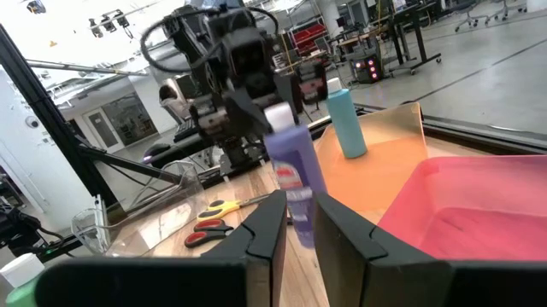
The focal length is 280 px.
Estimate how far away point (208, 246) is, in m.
0.483
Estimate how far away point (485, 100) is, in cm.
260.3
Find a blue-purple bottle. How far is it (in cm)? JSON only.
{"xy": [289, 145], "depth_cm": 27.7}
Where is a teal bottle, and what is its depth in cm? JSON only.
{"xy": [340, 107], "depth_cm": 53.9}
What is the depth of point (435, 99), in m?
3.118
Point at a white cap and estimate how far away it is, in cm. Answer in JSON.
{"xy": [23, 269], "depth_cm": 26.8}
